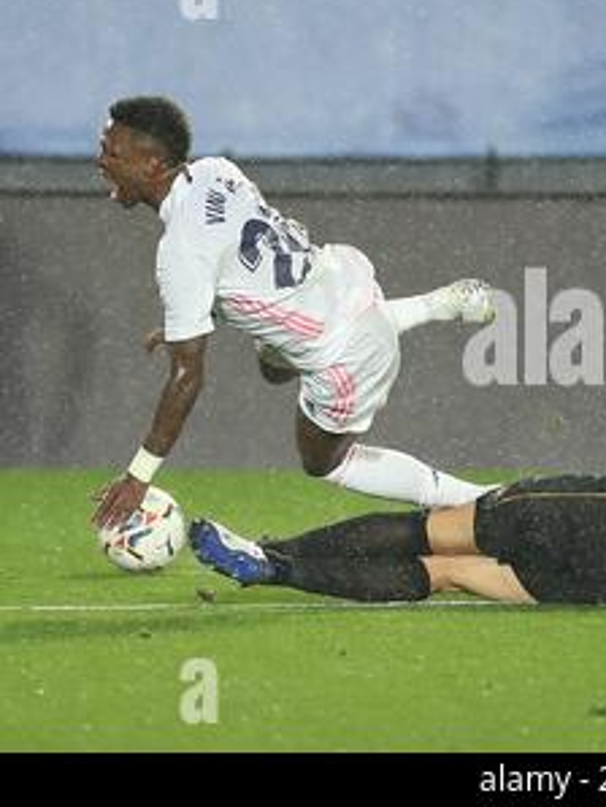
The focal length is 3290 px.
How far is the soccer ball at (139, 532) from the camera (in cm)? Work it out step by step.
Edges: (110, 562), (178, 503)
Physical size ≈ 29.5 cm
Size in the image = √((178 − 110)² + (562 − 503)²) = 90 px
Distance = focal length × physical size / size in the image = 3290 × 29.5 / 90 = 1078.4 cm
